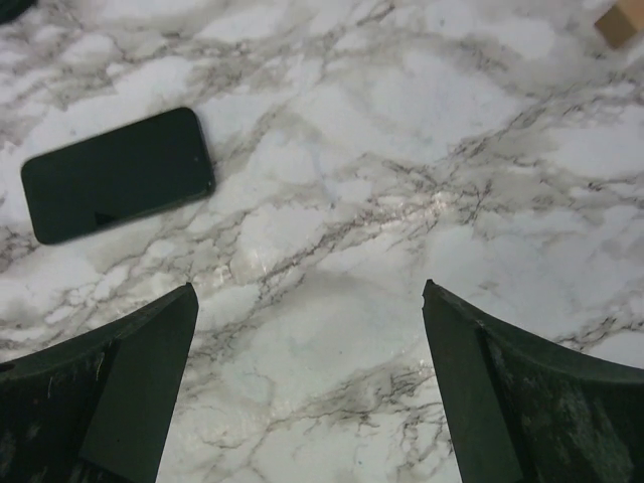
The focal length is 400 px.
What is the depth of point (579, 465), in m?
0.060
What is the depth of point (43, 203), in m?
0.301
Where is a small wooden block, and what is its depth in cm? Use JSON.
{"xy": [622, 20], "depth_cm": 26.2}
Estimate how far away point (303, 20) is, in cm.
29.8
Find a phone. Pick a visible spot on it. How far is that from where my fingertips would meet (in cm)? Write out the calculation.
Where the fingertips would meet: at (308, 296), depth ≈ 14.9 cm
Phone: at (148, 166), depth ≈ 29.5 cm
Forward = object depth - fingertip depth = 29.5 - 14.9 = 14.6 cm
Right of the fingertips ≈ -12.6 cm
Down from the fingertips ≈ -7.7 cm
Total distance = √(forward² + right² + down²) = √(14.6² + (-12.6)² + (-7.7)²) = 20.8 cm
